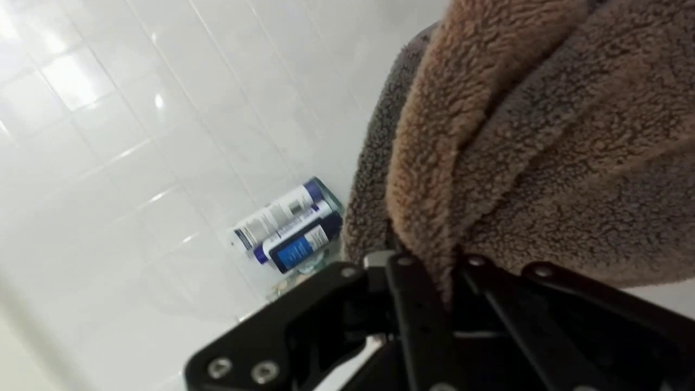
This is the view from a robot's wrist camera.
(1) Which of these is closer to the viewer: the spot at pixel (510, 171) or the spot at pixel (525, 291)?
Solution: the spot at pixel (525, 291)
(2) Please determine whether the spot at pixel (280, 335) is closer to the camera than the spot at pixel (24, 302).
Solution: yes
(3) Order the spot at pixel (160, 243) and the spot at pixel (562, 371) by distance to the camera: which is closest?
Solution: the spot at pixel (562, 371)
